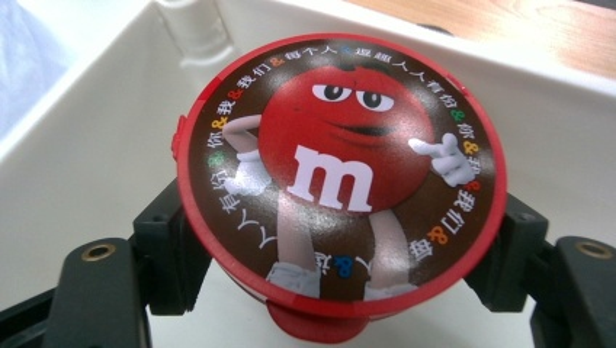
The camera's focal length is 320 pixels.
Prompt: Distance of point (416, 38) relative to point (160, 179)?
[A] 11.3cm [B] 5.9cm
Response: A

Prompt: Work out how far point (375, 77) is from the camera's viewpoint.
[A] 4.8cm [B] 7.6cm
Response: B

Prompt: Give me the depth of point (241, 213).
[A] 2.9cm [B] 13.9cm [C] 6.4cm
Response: C

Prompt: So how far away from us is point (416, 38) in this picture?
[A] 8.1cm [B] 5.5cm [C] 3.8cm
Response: A

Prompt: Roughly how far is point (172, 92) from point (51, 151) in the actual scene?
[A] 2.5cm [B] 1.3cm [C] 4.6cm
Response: C

